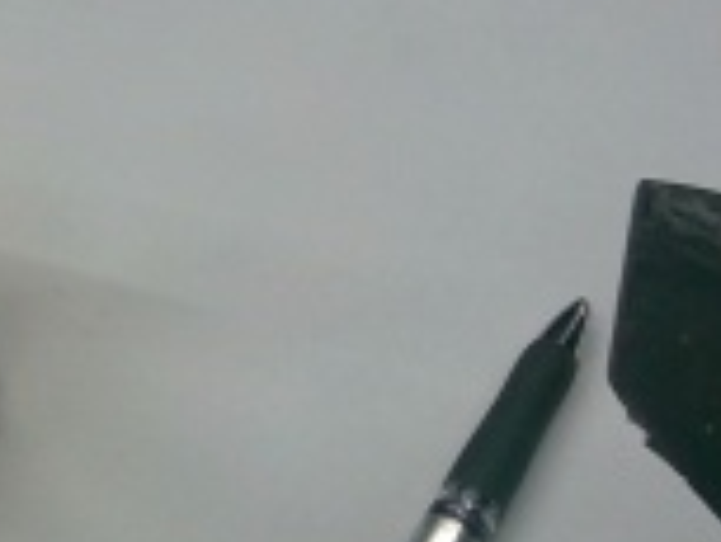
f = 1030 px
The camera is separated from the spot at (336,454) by 0.217 m.
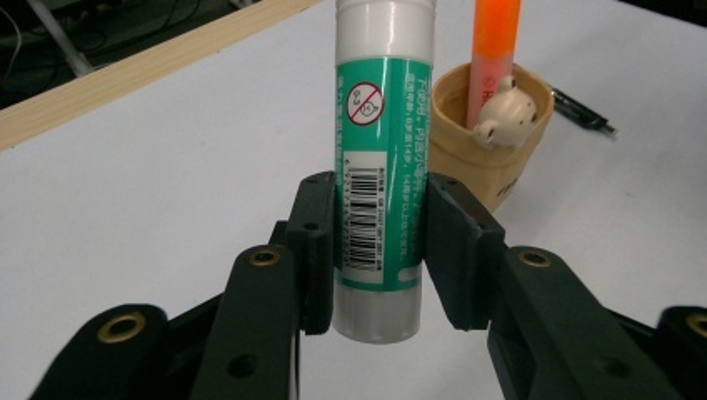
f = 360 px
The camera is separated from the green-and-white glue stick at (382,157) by 0.084 m.
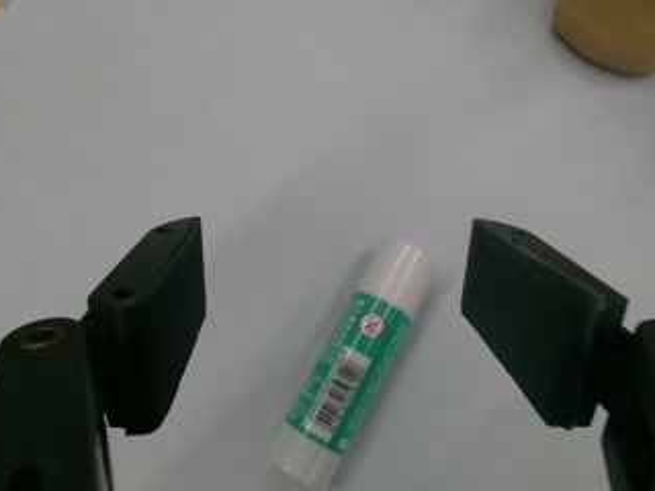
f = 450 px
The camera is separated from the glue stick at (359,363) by 0.165 m.
